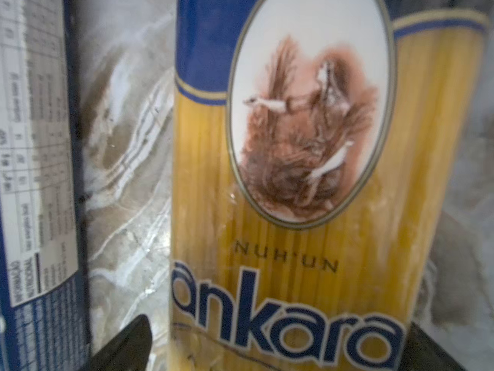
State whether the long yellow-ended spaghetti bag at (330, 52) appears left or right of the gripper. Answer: right
